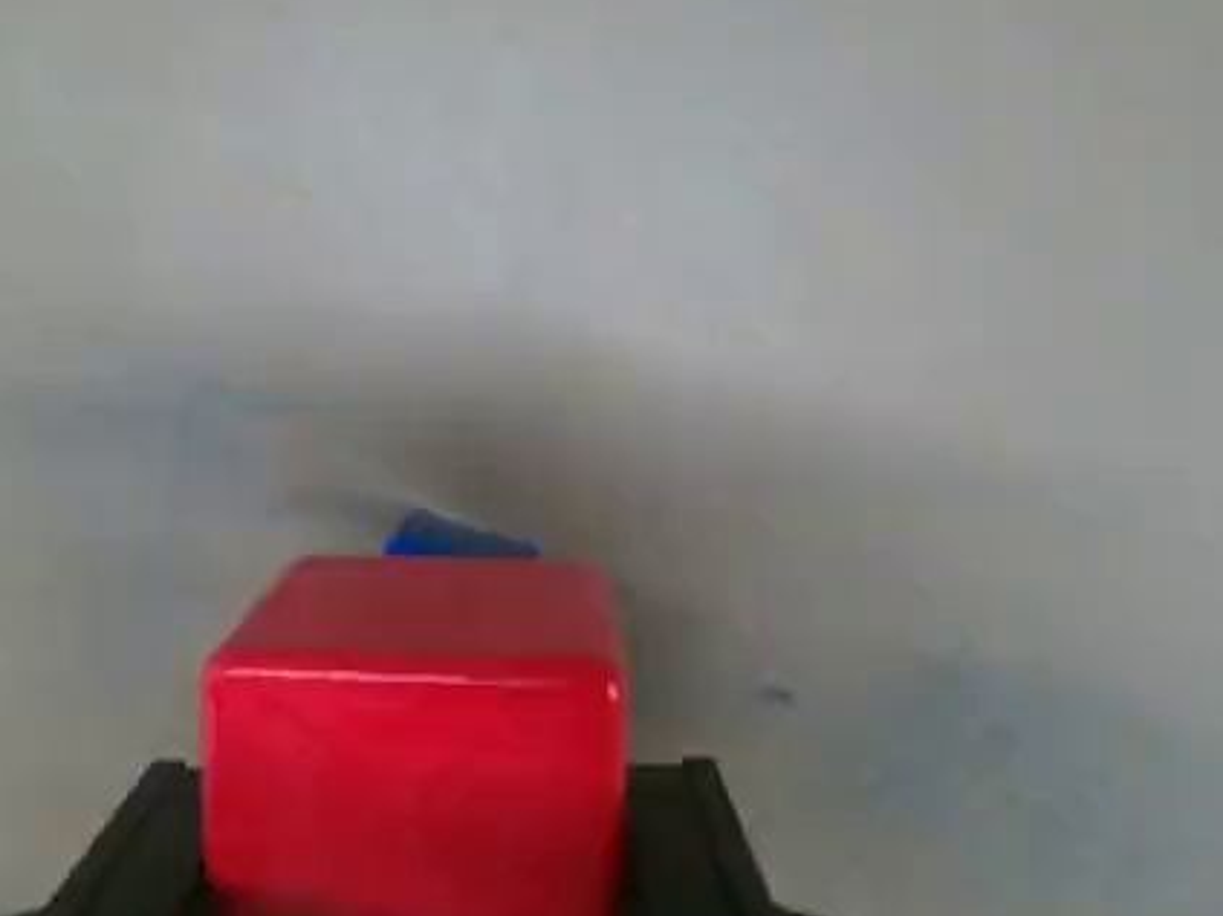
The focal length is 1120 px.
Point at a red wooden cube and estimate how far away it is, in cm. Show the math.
Position in the image: (414, 801)
Edges: (201, 776), (626, 788)
Size in the image = √((626 - 201)² + (788 - 776)²) = 425 px
Physical size ≈ 4.5 cm
Depth = focal length · physical size / size in the image = 1120 · 4.5 / 425 = 11.9 cm
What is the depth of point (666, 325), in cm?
24.9
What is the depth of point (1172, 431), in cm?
24.9
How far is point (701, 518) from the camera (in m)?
0.254
